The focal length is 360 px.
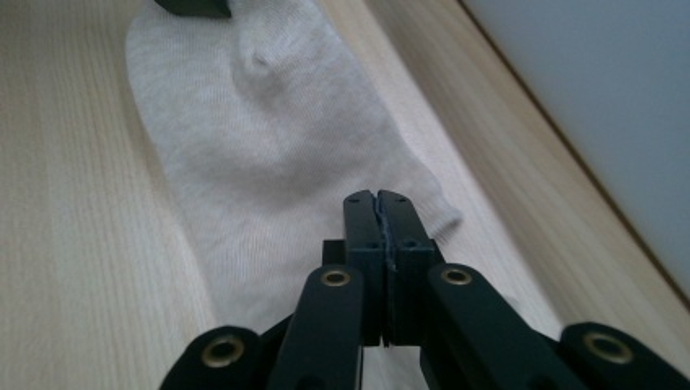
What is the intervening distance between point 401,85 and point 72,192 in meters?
0.139

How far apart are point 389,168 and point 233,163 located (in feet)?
0.184

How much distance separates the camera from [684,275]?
4.73 inches

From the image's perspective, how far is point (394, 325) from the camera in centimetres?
7.2

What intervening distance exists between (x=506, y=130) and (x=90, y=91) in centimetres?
17.9

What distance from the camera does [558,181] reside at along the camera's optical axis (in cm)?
14.3

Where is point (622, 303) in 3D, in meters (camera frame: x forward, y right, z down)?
(0.125, 0.099, 0.039)

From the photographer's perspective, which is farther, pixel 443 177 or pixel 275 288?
pixel 443 177

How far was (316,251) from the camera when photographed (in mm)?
113

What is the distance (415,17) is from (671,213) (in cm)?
13.3

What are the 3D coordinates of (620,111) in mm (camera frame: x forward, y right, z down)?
(118, 93, -28)

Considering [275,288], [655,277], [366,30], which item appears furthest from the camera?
[366,30]

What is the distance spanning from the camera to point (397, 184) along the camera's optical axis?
13.0 cm

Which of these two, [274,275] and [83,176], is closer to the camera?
[274,275]

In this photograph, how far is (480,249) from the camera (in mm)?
130

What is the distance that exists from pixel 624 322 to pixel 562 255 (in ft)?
0.094

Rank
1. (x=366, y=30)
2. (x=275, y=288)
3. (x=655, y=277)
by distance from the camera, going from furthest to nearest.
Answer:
1. (x=366, y=30)
2. (x=655, y=277)
3. (x=275, y=288)

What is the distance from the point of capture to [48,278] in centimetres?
11.9

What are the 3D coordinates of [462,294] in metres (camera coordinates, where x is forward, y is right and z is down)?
(0.061, 0.020, 0.017)

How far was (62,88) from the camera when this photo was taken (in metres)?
0.149

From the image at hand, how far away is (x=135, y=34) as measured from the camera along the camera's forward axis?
15.9 cm

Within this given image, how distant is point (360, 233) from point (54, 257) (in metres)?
0.115

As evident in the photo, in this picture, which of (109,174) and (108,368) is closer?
(108,368)
